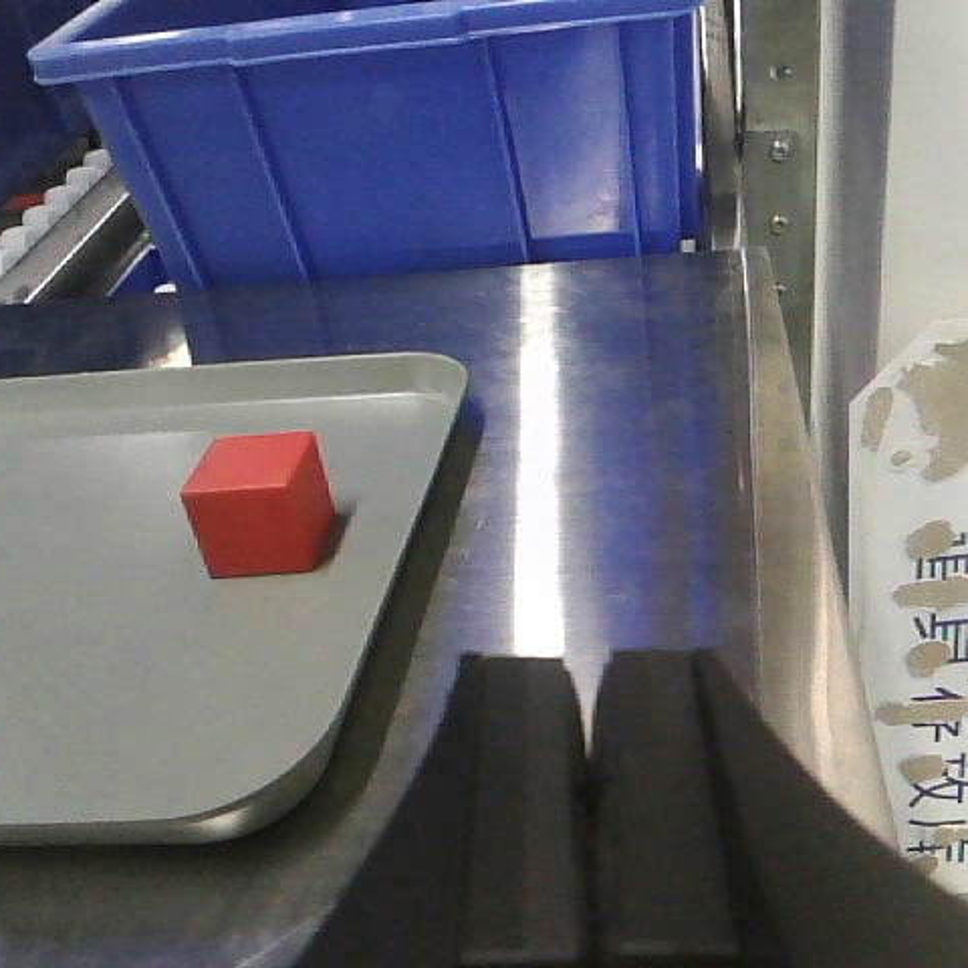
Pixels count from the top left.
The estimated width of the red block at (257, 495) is 48 millimeters.
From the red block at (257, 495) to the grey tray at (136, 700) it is 70 millimeters.
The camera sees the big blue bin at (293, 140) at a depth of 547 millimeters.
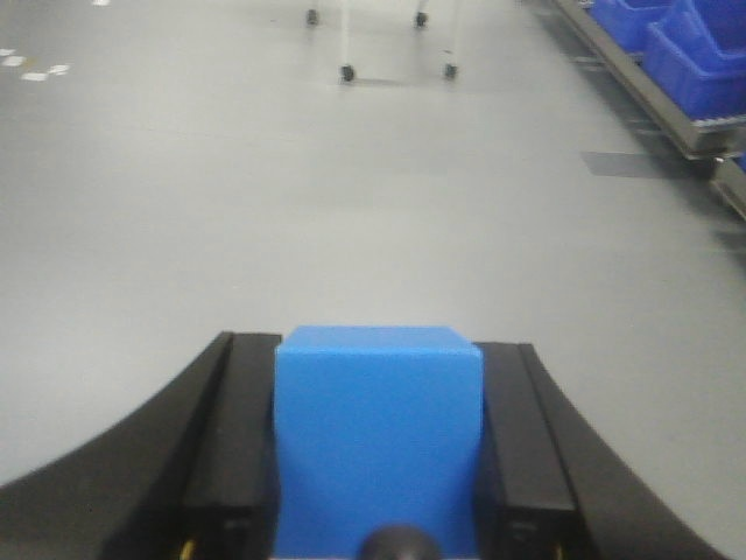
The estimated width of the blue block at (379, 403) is 35 millimeters.
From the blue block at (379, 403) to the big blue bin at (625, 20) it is 2347 millimeters.
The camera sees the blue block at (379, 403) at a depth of 100 millimeters.
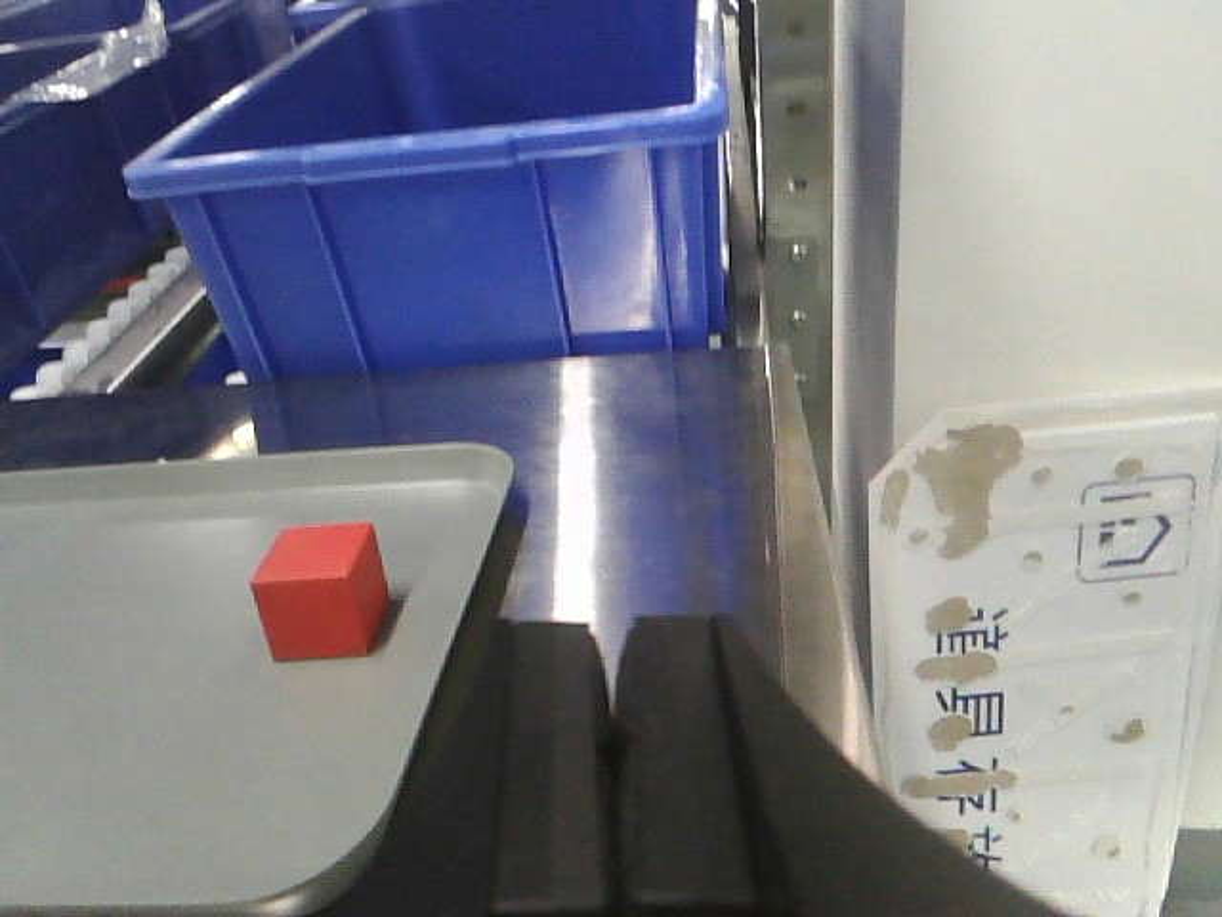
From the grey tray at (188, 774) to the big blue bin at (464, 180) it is 345 millimeters.
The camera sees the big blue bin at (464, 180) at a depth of 539 millimeters.
